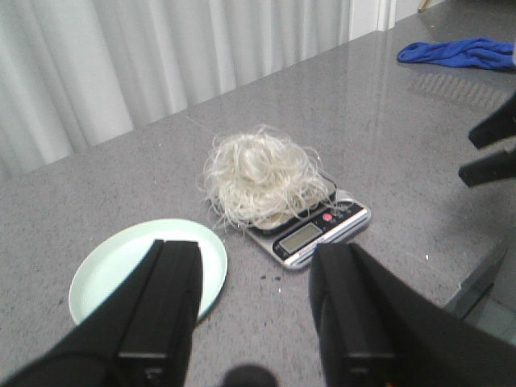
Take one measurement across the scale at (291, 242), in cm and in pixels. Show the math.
Actual size ≈ 14.8 cm
Opposite edges: (266, 250), (368, 209)
Apparent size = sqrt((368 - 266)^2 + (250 - 209)^2) = 110 px
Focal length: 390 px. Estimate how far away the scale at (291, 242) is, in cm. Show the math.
Distance from the camera = focal length * actual size / apparent size = 390 * 14.8 / 110 = 52.5 cm
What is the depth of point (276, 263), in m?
0.49
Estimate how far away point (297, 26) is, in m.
1.00
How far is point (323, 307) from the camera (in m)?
0.10
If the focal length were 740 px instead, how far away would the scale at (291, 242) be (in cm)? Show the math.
Distance from the camera = focal length * actual size / apparent size = 740 * 14.8 / 110 = 99.6 cm
